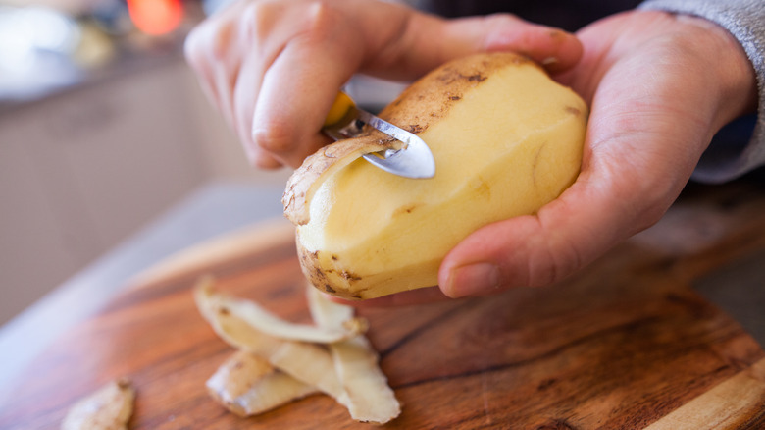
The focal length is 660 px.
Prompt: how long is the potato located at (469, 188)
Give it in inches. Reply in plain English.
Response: Around 3.9 inches, longest side.

